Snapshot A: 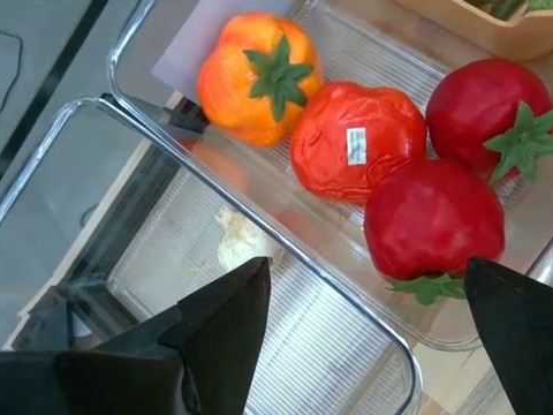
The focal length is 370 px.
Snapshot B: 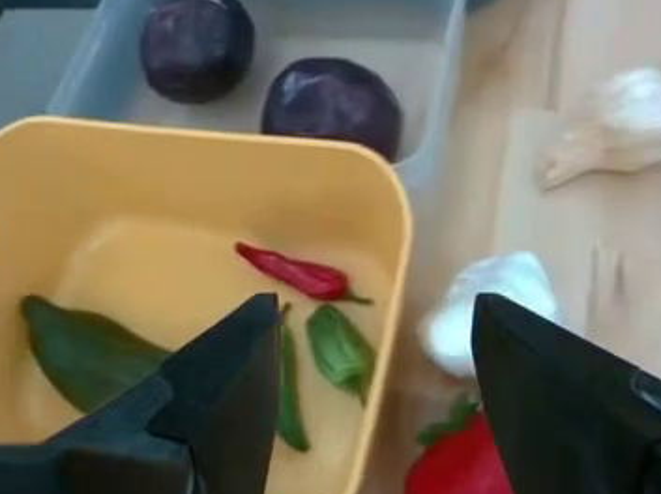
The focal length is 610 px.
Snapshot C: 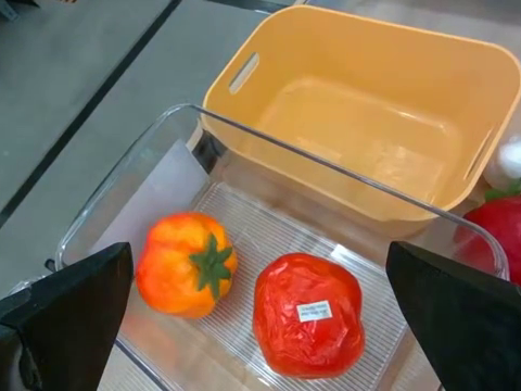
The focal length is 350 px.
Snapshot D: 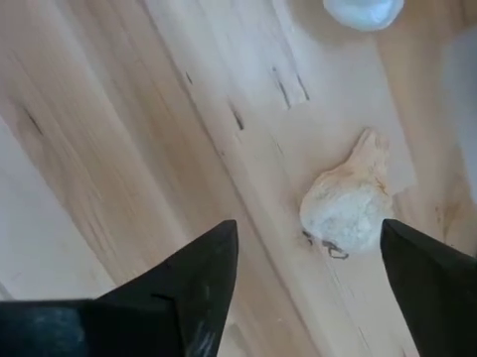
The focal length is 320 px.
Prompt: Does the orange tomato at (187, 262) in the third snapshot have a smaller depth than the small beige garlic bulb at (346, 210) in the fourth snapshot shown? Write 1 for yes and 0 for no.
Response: 0

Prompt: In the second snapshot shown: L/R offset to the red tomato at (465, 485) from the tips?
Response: right by 3.4 centimeters

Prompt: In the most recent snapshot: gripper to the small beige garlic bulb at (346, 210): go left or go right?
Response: right

